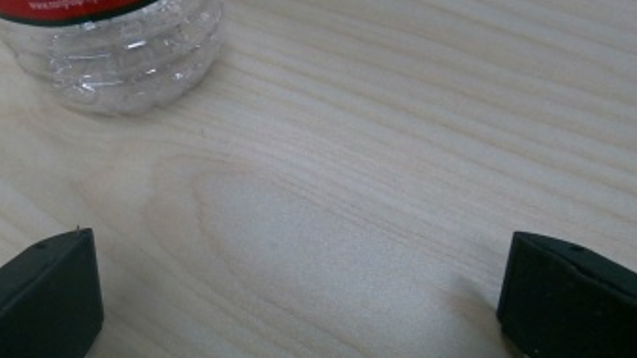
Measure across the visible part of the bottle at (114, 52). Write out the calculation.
Actual span: about 5.3 cm
Endpoints: (14, 52), (217, 52)
Span in the image = 217 - 14 = 203 px
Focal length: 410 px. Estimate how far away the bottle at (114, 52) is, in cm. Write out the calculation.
Depth = focal length * actual span / span in the image = 410 * 5.3 / 203 = 10.7 cm
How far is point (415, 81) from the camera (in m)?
0.129
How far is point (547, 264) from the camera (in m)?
0.071
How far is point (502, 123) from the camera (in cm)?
12.2
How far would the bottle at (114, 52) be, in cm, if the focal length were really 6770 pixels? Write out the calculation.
Depth = focal length * actual span / span in the image = 6770 * 5.3 / 203 = 176.8 cm
